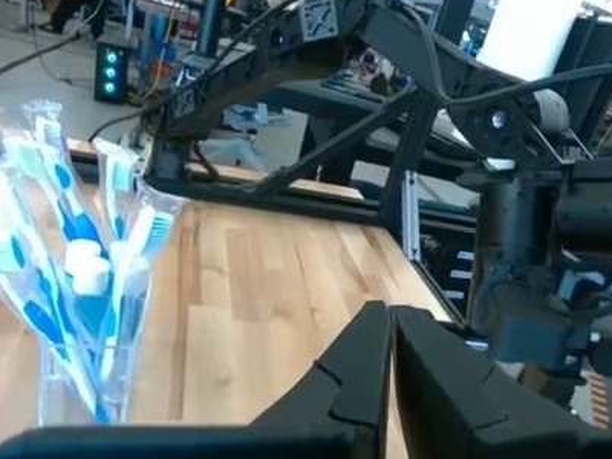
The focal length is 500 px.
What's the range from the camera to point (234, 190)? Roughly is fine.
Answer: About 0.76 m.
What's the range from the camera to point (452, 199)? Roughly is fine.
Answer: About 0.92 m.
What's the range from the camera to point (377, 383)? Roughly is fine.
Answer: About 0.07 m.
